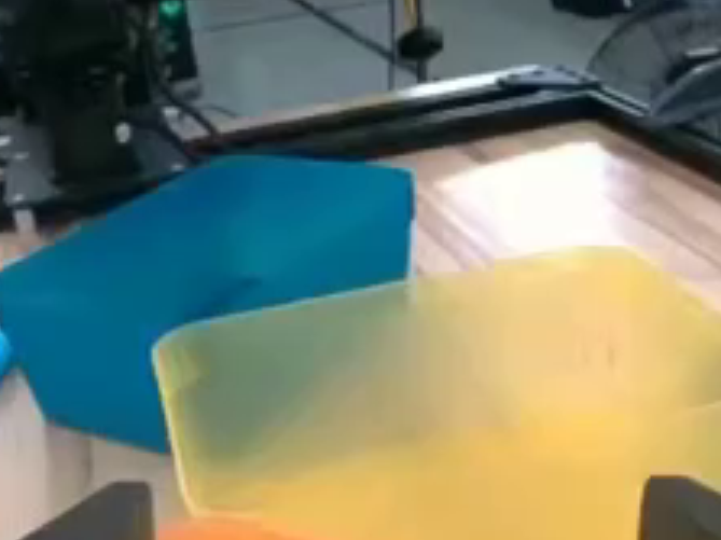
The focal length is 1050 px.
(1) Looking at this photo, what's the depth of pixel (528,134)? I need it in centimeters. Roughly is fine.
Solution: 78 centimeters
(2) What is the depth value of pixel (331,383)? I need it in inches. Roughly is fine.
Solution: 16 inches
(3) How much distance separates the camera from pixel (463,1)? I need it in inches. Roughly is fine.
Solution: 218 inches
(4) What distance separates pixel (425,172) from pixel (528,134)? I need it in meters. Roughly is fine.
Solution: 0.10 meters
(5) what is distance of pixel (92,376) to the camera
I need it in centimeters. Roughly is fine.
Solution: 43 centimeters
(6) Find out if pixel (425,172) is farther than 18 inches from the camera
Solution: yep
